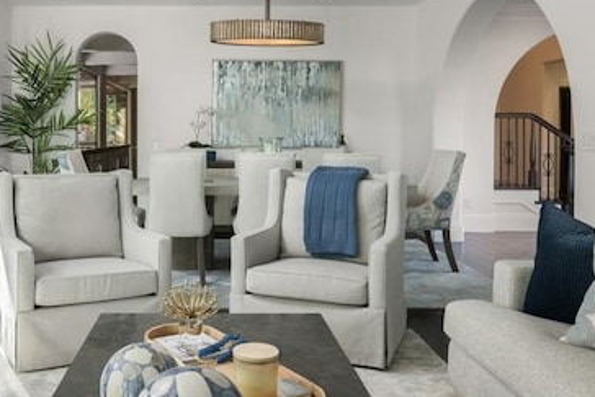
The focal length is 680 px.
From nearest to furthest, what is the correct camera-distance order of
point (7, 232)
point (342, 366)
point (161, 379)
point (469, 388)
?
point (161, 379)
point (342, 366)
point (469, 388)
point (7, 232)

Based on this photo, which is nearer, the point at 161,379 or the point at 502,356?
the point at 161,379

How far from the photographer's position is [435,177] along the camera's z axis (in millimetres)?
5842

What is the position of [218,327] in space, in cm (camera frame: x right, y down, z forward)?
(-29, 47, 251)

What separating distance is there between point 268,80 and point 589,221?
429cm

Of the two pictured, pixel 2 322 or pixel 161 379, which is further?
pixel 2 322

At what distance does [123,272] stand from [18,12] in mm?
5087

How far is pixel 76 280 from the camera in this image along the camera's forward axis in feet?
10.6

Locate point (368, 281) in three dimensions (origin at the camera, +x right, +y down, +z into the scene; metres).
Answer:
(0.34, 0.41, 3.45)

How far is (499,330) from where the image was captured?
2.61 m

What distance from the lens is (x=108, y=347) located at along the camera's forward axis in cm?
227

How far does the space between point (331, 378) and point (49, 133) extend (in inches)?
224

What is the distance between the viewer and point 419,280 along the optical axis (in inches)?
214

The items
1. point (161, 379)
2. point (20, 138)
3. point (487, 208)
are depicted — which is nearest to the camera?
point (161, 379)

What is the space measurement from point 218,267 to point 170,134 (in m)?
2.35

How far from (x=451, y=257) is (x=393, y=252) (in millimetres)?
2399

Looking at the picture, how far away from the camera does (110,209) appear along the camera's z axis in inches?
147

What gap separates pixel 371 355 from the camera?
11.3 ft

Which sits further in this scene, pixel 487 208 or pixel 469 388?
pixel 487 208

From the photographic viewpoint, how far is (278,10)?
762 centimetres

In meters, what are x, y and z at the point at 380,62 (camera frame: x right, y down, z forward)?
(0.93, -1.55, 7.83)

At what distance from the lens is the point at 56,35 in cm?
731

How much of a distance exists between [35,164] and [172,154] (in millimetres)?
2458
